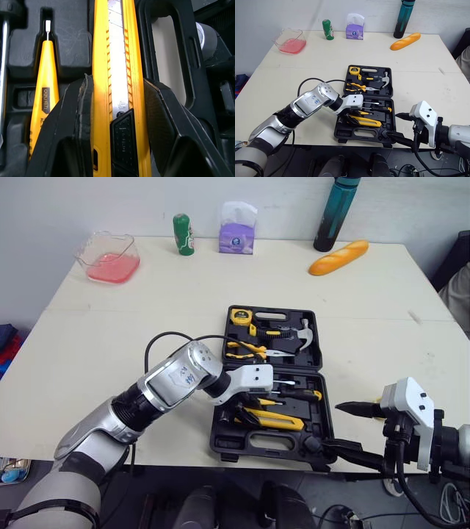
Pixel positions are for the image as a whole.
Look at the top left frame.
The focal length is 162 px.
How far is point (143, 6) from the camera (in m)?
0.134
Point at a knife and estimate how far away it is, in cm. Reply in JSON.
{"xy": [116, 61], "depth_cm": 10.0}
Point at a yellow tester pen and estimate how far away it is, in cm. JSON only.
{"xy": [43, 98], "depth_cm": 9.8}
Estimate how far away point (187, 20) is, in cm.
14.0
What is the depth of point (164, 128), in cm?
6.6
